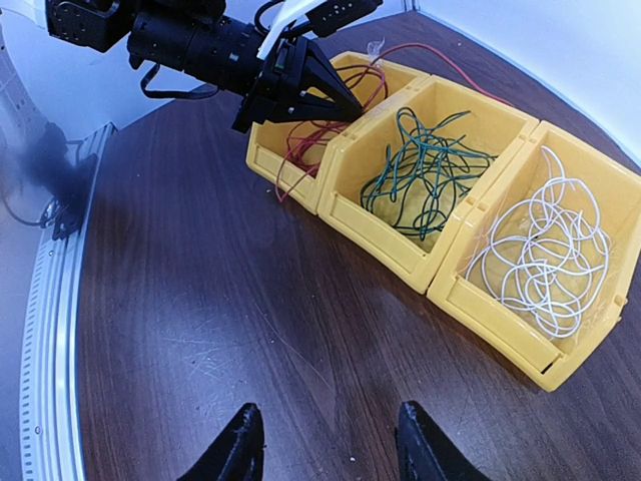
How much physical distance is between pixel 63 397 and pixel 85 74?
604 millimetres

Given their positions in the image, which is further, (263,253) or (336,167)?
(263,253)

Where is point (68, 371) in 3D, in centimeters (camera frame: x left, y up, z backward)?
(30.2, -15.6, -29.9)

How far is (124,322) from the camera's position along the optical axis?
12.63 inches

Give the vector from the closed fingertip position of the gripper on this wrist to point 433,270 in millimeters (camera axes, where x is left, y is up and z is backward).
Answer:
(-74, 32, -138)

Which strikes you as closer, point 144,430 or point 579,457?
point 579,457

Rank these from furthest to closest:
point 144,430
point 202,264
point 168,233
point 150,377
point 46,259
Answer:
point 46,259 → point 168,233 → point 202,264 → point 150,377 → point 144,430

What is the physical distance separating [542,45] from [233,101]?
497 mm

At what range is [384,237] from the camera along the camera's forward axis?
26.1 centimetres

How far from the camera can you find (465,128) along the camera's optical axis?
0.32m

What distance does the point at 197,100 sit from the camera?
0.55 meters

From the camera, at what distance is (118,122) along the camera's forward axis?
24.94 inches

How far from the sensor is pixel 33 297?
14.90 inches

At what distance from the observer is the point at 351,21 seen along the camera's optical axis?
0.20 meters

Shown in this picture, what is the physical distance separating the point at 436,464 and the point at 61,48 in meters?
0.80

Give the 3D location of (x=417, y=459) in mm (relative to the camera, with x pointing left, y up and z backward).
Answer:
(-23, -56, -71)

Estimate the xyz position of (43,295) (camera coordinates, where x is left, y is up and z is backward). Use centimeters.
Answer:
(41.4, -8.3, -37.5)

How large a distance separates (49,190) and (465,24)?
0.82 m

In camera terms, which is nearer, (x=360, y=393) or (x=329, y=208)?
(x=360, y=393)

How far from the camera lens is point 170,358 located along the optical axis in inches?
11.26

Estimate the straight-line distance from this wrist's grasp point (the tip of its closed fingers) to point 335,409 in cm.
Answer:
16.0

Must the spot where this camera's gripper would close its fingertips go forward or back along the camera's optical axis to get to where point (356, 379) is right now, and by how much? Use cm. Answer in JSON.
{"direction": "forward", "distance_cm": 15.2}

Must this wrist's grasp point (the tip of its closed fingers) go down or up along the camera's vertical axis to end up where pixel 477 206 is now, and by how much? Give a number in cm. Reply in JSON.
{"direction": "up", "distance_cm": 7.6}

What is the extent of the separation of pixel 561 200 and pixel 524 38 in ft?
1.09

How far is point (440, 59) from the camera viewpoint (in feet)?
1.51

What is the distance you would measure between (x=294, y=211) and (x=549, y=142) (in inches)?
10.04

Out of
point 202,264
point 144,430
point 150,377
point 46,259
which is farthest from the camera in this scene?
point 46,259
